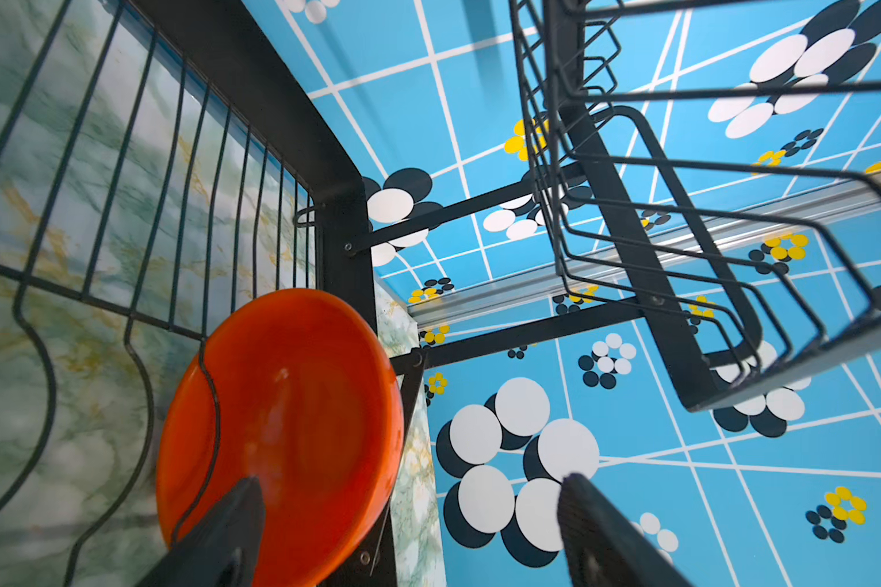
(1) Tool tip moves 4 centimetres along its heading. Still short of the orange bowl at column 299, row 367 afterwards?
Solution: yep
(2) The gripper needs to line up with the orange bowl at column 299, row 367; what side-to-side move does that take? Measure in centimeters. A rough figure will do. Write numbers in words.
Solution: five centimetres left
